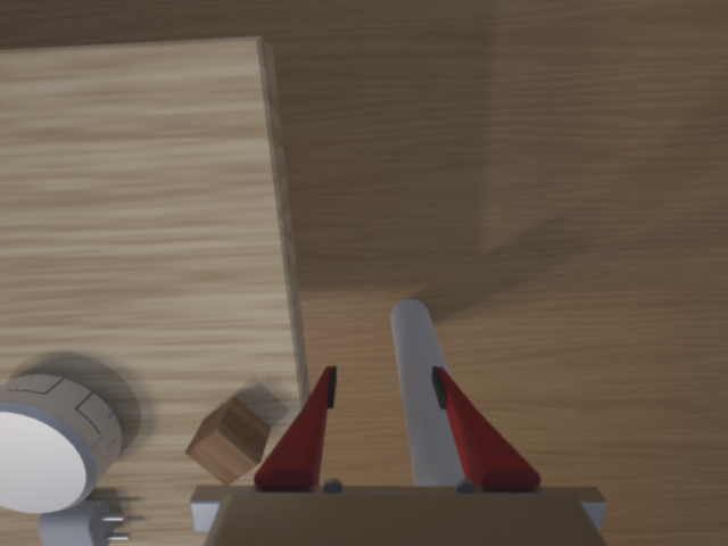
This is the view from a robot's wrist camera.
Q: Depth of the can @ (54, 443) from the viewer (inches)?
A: Looks like 8.9 inches.
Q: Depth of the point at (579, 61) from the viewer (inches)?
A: Looks like 29.2 inches.
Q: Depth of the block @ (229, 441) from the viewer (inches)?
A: Looks like 9.0 inches.
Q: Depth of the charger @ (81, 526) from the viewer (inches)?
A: Looks like 10.5 inches.
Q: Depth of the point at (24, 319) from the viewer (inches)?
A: Looks like 9.4 inches.
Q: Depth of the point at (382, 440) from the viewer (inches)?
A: Looks like 41.2 inches.
